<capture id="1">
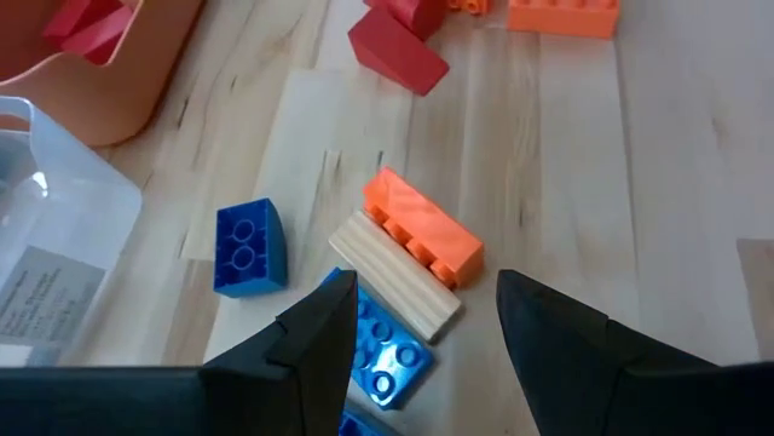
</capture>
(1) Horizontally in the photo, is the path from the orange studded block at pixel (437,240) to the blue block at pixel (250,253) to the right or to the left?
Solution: Left.
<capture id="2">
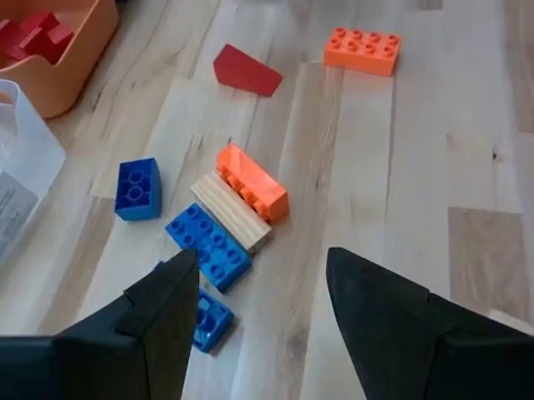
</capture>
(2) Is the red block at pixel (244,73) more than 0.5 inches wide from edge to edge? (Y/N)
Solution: Y.
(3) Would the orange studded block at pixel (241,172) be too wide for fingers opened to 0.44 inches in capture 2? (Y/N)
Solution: Y.
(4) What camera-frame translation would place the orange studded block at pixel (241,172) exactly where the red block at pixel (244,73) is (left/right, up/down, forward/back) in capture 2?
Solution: 0.2 inches right; 4.1 inches up; 2.9 inches forward.
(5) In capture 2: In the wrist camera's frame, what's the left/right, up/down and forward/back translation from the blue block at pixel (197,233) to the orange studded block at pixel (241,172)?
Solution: 1.3 inches right; 1.8 inches up; 0.1 inches forward.
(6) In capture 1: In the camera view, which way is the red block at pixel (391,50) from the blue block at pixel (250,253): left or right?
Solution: Right.
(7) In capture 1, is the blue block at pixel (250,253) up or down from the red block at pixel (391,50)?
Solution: Down.
